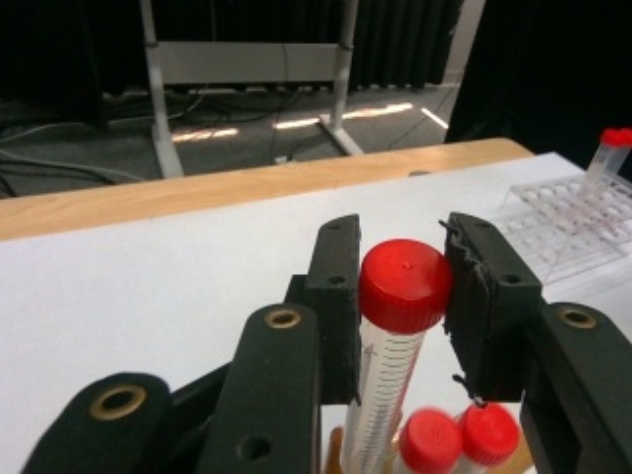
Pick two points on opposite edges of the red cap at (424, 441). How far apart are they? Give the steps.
Actual size ~ 2.1 cm
Opposite edges: (399, 441), (461, 441)
Apparent size = 461 - 399 = 62 px
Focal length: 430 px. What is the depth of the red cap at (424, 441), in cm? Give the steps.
Depth = focal length * actual size / apparent size = 430 * 2.1 / 62 = 14.6 cm
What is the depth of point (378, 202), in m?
0.499
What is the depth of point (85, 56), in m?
1.348
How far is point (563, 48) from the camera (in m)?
1.222
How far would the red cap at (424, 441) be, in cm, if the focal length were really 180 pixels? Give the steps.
Depth = focal length * actual size / apparent size = 180 * 2.1 / 62 = 6.1 cm
